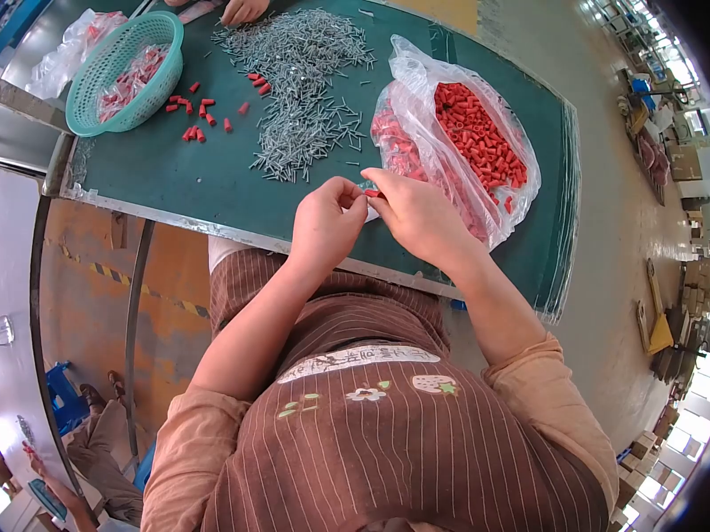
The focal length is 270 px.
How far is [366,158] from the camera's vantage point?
420 millimetres

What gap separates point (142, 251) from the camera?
0.92m

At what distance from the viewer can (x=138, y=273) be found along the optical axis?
93.5cm

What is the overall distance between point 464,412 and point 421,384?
4.6 centimetres

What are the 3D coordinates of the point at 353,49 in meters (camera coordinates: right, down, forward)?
(0.008, -0.406, 0.394)

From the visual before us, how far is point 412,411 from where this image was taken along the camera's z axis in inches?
6.98

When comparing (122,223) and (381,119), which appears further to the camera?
(122,223)

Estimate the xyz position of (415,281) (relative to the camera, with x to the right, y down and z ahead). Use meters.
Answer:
(0.101, 0.025, 0.446)

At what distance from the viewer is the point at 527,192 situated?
16.16 inches

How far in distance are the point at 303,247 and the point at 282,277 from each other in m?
0.04

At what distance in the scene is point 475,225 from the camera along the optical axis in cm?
40.7

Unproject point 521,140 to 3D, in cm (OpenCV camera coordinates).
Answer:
(33.7, -24.8, 42.8)

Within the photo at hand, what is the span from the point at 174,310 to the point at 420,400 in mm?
1312

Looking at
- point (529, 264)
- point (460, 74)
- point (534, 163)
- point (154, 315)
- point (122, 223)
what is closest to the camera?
point (460, 74)

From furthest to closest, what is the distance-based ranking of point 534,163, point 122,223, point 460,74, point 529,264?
point 122,223, point 529,264, point 534,163, point 460,74

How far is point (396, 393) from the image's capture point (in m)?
0.20

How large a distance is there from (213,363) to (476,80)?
0.59 metres

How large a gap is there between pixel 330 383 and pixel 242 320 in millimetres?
117

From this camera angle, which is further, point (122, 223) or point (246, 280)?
point (122, 223)

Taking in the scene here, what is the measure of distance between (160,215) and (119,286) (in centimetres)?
107.2

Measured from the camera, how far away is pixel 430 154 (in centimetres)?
35.4

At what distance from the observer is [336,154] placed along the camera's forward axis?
16.20 inches

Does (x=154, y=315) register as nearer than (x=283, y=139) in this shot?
No
